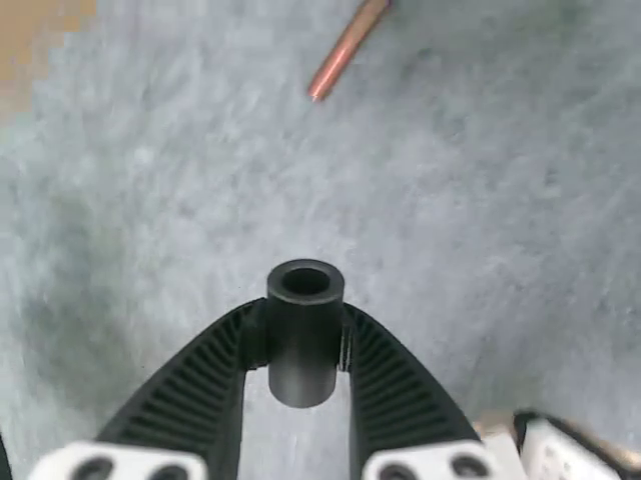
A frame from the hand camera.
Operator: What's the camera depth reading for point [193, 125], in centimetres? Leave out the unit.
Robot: 22.5
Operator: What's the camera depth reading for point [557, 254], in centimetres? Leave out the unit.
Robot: 21.8
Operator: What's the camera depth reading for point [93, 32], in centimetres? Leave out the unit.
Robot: 22.0
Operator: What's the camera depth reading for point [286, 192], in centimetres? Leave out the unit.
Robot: 22.8
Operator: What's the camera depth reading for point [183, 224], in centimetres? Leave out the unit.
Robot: 24.0
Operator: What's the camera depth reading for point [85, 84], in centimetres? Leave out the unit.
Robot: 22.7
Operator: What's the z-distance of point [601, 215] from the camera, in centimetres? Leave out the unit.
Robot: 21.1
